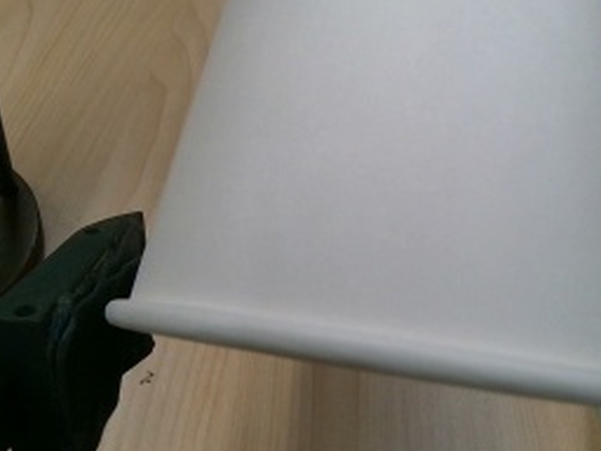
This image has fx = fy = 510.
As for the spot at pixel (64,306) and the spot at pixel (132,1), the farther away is the spot at pixel (132,1).
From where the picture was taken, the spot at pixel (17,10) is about 340 millimeters away.
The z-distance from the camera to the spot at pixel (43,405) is 68 millimeters.
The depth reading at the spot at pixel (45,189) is 251 millimeters.
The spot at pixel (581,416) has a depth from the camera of 235 millimeters.
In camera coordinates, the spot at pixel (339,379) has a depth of 221 millimeters.
